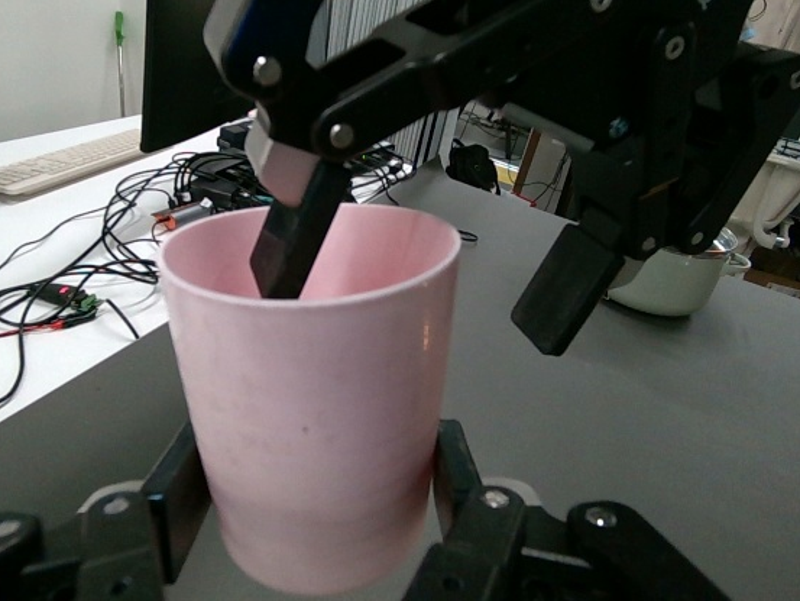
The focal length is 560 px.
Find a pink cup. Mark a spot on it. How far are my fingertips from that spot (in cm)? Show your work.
Where the fingertips would meet: at (324, 471), depth ≈ 16.4 cm
Pink cup: at (314, 390), depth ≈ 10.2 cm
Ahead = object depth - fingertip depth = 10.2 - 16.4 = -6.2 cm
Right of the fingertips ≈ 0.2 cm
Down from the fingertips ≈ -3.9 cm
Distance = sqrt(ahead^2 + right^2 + down^2) = sqrt((-6.2)^2 + 0.2^2 + (-3.9)^2) = 7.3 cm
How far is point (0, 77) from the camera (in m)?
2.111
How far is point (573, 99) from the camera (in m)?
0.144
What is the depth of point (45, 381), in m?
0.627
